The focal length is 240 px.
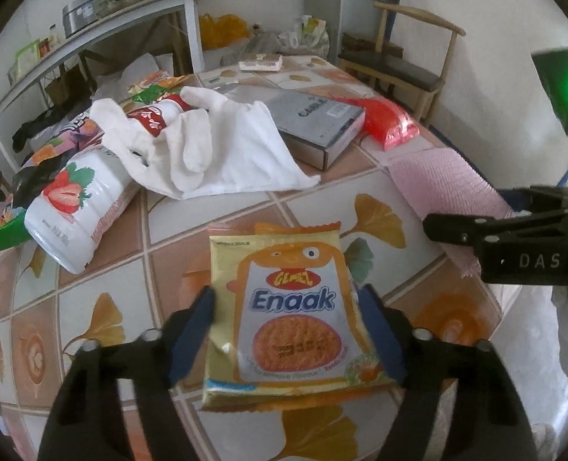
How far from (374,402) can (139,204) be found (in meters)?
0.214

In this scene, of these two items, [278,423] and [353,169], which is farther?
[353,169]

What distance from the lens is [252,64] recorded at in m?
0.349

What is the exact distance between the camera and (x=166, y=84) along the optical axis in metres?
0.319

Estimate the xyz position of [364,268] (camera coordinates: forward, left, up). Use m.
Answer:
(0.135, -0.049, -0.023)

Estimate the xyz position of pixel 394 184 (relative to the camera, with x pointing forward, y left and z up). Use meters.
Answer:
(0.178, -0.093, 0.039)

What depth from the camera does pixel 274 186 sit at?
16.9cm

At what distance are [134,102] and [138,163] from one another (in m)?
0.312

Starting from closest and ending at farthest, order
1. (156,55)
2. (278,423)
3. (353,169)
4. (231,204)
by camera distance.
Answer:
(278,423) → (231,204) → (353,169) → (156,55)

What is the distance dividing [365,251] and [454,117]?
140.6 cm

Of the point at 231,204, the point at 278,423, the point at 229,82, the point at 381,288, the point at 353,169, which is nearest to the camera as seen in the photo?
the point at 278,423

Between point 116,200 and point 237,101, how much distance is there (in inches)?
6.06

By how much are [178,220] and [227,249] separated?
5.4 cm

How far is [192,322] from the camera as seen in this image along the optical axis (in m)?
0.084

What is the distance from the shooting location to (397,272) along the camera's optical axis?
0.435 ft

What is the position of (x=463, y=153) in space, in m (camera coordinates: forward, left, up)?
(1.004, -1.031, 0.447)

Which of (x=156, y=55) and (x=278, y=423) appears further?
(x=156, y=55)

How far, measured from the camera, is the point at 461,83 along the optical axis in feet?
2.665

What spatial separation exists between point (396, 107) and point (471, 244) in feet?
0.598

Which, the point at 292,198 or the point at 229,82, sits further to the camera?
the point at 229,82

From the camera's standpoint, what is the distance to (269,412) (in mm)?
88

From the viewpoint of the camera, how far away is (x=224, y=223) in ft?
0.511

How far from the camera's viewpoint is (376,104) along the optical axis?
0.696 ft
